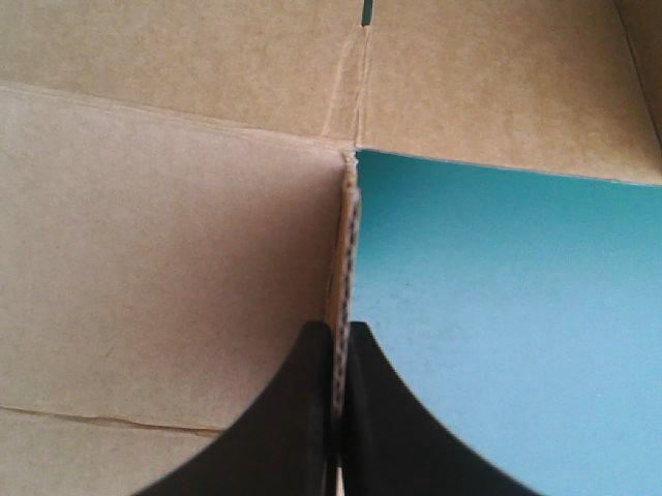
What's the depth of the point at x=302, y=431 in this frame?
Options: 4 centimetres | 2 centimetres | 7 centimetres
7 centimetres
If I'm looking through this camera, how far away is the point at x=236, y=453?
Options: 3 centimetres | 7 centimetres | 10 centimetres | 5 centimetres
7 centimetres
How far away does the point at x=302, y=463 sit from the point where this was shot?
Options: 7 centimetres | 2 centimetres | 3 centimetres | 1 centimetre
7 centimetres
